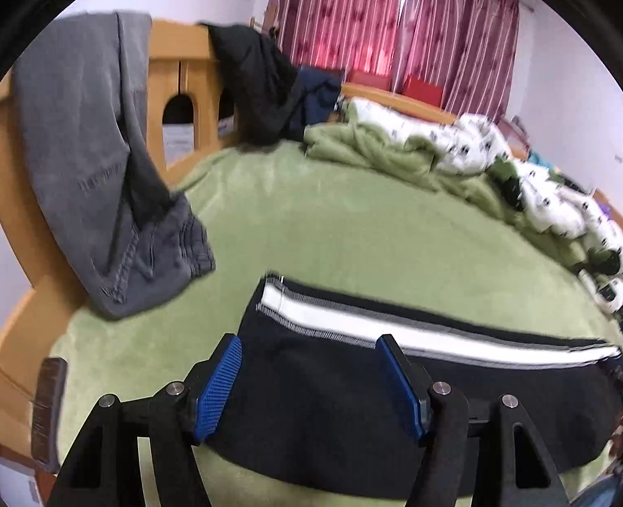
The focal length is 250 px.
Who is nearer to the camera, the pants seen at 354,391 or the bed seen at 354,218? It looks like the pants is nearer.
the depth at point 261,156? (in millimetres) 705 mm.
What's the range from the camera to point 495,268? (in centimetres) 45.3 cm or so.
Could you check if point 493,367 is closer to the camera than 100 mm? no
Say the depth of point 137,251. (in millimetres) 312 mm or so.
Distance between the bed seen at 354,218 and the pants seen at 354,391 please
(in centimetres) Roughly 34.6 cm.
